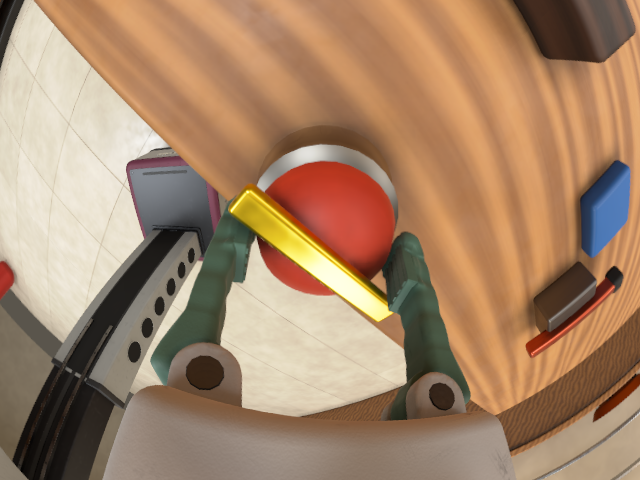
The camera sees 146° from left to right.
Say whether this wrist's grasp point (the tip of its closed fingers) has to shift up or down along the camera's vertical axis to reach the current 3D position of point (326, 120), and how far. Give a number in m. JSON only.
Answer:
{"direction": "up", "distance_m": 0.081}

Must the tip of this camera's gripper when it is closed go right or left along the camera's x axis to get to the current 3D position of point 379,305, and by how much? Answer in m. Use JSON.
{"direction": "right", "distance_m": 0.028}

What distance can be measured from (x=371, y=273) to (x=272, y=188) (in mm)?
68

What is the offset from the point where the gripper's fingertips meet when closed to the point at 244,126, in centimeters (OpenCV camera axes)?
(-5.7, -8.0, 2.8)

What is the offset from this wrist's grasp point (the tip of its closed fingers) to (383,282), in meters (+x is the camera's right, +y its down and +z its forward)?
(0.060, 0.044, 0.105)

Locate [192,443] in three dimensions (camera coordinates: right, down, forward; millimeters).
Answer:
(-20, 32, 27)

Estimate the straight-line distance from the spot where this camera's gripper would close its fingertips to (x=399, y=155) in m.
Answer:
0.091

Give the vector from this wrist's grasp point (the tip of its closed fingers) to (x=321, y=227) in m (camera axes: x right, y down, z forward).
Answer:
(-0.002, -0.004, -0.025)

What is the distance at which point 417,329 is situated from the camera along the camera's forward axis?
0.088 meters

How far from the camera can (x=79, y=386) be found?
28.8 centimetres

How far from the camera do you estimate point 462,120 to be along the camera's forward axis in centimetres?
15.5

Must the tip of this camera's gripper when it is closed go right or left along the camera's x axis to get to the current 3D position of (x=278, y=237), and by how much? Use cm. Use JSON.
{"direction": "left", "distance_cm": 2.0}

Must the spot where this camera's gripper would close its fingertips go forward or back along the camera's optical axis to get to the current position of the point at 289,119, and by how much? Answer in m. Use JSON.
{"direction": "forward", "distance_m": 0.026}

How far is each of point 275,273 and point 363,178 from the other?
0.223ft

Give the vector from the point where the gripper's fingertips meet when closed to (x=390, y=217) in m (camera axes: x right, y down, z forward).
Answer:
(0.033, -0.010, -0.011)

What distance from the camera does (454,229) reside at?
207mm

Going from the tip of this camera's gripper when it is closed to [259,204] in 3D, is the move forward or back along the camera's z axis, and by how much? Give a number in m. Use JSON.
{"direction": "back", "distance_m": 0.041}

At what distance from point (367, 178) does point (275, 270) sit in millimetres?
67

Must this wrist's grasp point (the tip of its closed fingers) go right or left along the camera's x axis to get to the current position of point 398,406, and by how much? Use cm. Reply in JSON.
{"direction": "right", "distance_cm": 2.1}

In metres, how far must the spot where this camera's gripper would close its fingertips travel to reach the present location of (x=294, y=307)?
1.320
